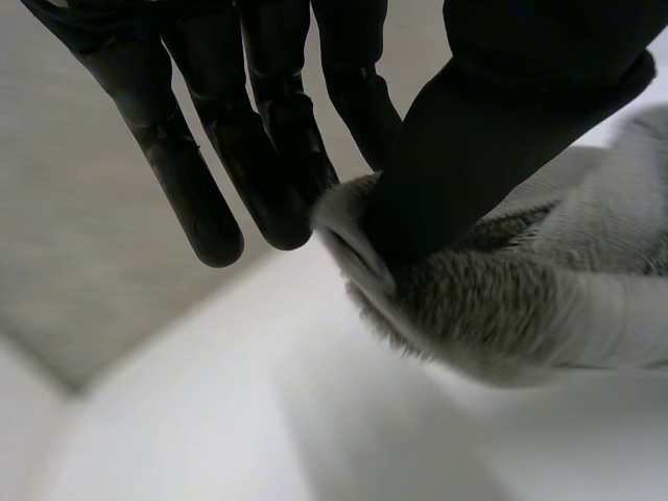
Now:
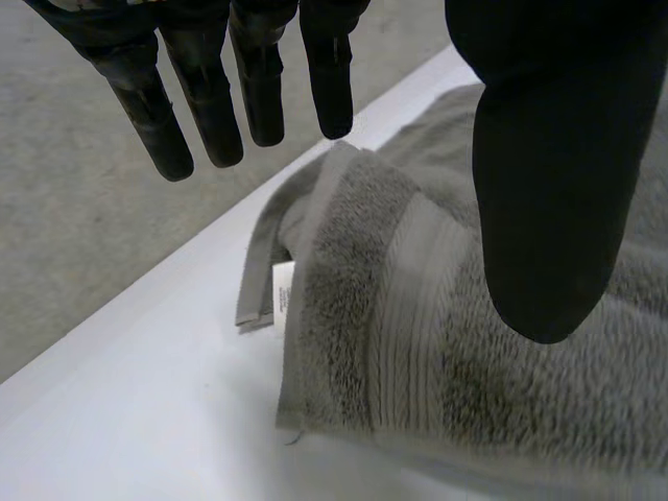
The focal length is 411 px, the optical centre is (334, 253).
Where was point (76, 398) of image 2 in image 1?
[228, 376]
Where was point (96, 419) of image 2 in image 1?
[247, 405]
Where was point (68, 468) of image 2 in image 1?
[225, 450]
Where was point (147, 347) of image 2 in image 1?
[293, 339]
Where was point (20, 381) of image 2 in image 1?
[179, 341]
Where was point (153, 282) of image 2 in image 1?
[294, 264]
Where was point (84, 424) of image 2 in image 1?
[236, 407]
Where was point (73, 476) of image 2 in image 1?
[230, 461]
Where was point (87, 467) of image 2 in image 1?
[242, 455]
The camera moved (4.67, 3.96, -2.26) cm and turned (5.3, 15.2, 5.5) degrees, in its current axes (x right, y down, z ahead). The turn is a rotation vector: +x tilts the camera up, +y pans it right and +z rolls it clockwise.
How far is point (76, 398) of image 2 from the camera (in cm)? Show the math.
Same point in image 1: (228, 376)
Lens distortion: small
With the camera's turn undone = (228, 376) rotated by (-5.3, -15.2, -5.5) degrees = (110, 452)
Disparity in y = 452 - 398 = 54 px
Pixels from centre = 452 - 253 = 199 px
Depth = (focal length * move down - pixels from centre * move ahead) / disparity = (411 * 3.96 - 199 * (-2.26)) / 54 = (1627.56 - (-449.74)) / 54 = 2077.3 / 54 = 38.5 cm
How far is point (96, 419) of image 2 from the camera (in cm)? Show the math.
Same point in image 1: (247, 405)
Lens distortion: small
With the camera's turn undone = (247, 405) rotated by (-5.3, -15.2, -5.5) degrees = (136, 482)
Disparity in y = 482 - 419 = 63 px
Pixels from centre = 482 - 253 = 229 px
Depth = (focal length * move down - pixels from centre * move ahead) / disparity = (411 * 3.96 - 229 * (-2.26)) / 63 = (1627.56 - (-517.54)) / 63 = 2145.1 / 63 = 34.0 cm
